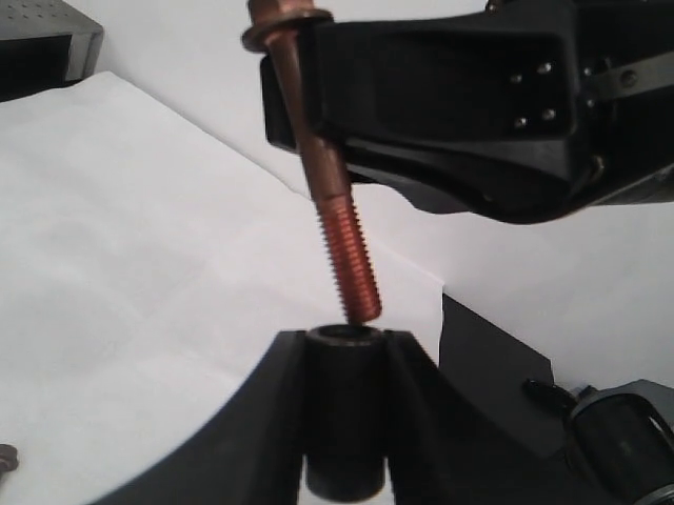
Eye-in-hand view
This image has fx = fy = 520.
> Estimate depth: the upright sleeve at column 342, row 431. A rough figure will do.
The upright sleeve at column 342, row 431 sits about 10 cm away.
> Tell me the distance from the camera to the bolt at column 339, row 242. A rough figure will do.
The camera is 10 cm from the bolt at column 339, row 242.
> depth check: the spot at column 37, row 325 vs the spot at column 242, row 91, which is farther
The spot at column 242, row 91 is deeper.
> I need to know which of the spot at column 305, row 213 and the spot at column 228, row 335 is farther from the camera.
My answer is the spot at column 305, row 213.
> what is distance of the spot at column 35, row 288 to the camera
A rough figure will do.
The camera is 41 cm from the spot at column 35, row 288.
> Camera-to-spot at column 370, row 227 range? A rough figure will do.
It's about 72 cm away.
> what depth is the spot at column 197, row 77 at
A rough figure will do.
It's roughly 69 cm from the lens.
